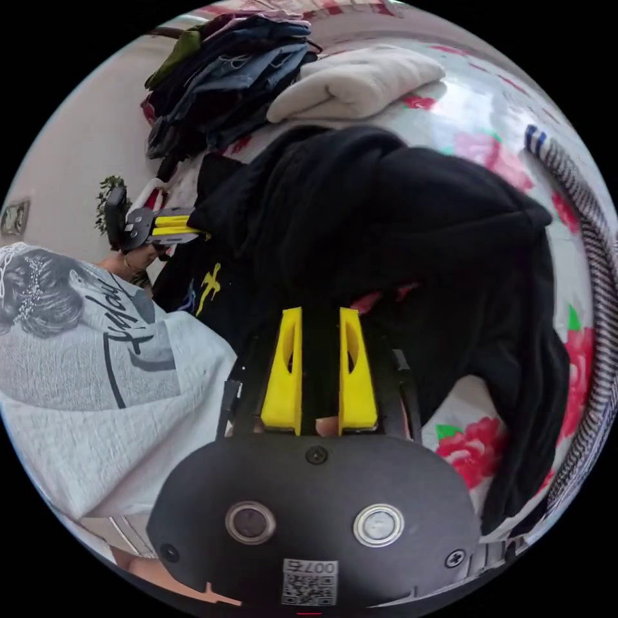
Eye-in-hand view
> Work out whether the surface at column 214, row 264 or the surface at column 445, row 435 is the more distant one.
the surface at column 214, row 264
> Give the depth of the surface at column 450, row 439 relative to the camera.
4.9 in
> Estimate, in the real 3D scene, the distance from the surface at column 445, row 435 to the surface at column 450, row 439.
0.4 in
